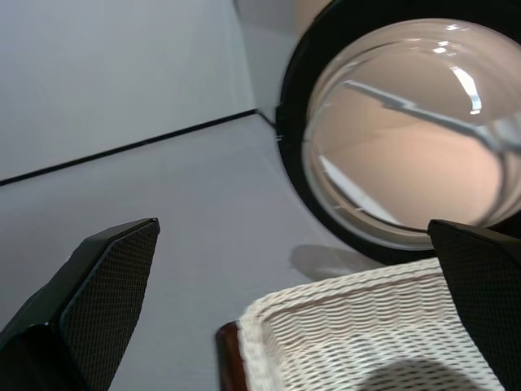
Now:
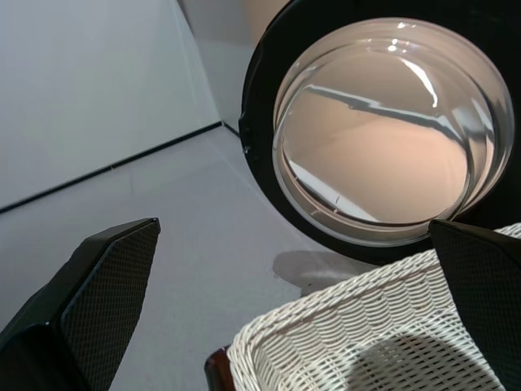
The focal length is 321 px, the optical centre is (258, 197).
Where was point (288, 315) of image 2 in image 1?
[300, 296]
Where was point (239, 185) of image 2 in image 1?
[266, 174]
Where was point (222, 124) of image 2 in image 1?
[256, 112]
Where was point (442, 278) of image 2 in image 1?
hidden
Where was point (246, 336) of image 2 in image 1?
[258, 309]
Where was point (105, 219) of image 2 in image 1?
[134, 191]
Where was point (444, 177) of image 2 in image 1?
[475, 187]
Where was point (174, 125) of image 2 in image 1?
[210, 109]
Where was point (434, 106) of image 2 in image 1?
[473, 113]
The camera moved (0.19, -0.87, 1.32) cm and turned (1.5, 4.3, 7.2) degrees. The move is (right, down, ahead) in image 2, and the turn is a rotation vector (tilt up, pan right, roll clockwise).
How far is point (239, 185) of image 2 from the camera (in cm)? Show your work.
Same point in image 1: (266, 174)
Lens distortion: small
With the camera's turn undone = (266, 174) rotated by (-1.5, -4.3, -7.2) degrees = (240, 183)
Shift in y = 183 − 185 = -2 px, too small to triangulate
Depth by eye ≈ 125.9 cm
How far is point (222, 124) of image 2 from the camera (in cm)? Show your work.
Same point in image 1: (256, 112)
Lens distortion: small
With the camera's turn undone = (256, 112) rotated by (-1.5, -4.3, -7.2) degrees = (222, 123)
Shift in y = 123 − 124 = -1 px, too small to triangulate
Depth by eye ≈ 183.0 cm
